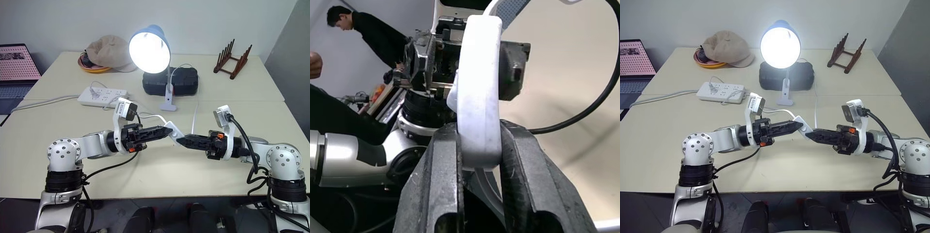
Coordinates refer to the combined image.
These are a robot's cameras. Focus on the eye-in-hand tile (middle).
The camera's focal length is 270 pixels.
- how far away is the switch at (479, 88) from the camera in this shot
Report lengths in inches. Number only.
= 3.5
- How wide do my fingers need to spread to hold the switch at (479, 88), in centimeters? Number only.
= 1.3
